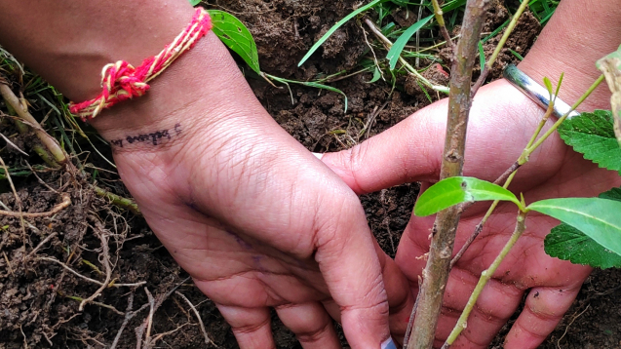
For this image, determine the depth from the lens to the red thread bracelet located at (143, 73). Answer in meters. Close to 0.355 m.
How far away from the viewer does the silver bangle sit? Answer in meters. Looks like 0.383 m.
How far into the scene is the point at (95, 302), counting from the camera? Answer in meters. The camera is 0.389 m from the point at (95, 302).
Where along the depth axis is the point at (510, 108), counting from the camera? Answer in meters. The camera is 0.386 m from the point at (510, 108).
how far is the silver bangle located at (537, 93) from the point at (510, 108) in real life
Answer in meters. It comes to 0.014 m.
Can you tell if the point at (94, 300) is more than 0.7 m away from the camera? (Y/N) N.
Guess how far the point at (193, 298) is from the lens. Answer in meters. The depth is 0.413 m.
